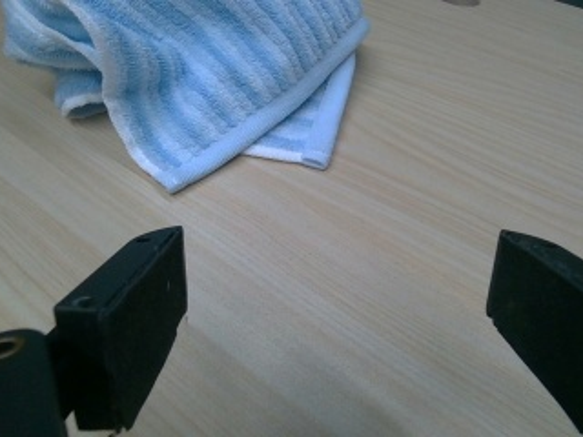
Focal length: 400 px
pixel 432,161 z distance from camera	0.212 metres
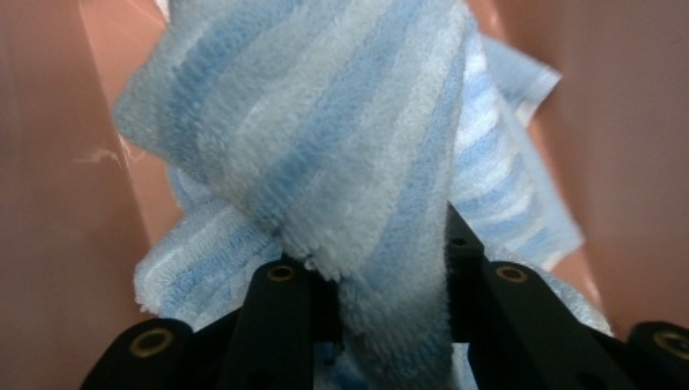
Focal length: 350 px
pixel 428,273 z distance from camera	0.075 metres
